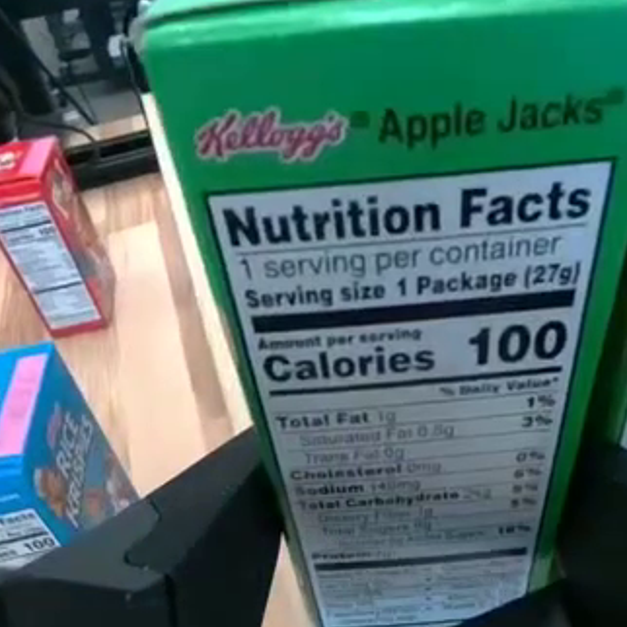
1. Dragging the red box at [24, 191] to the left in the image: toward the centre or away from the centre?
away from the centre
2. Say the red box at [24, 191] is blown leftward. Does it drift toward the middle or the edge of the image?
the edge
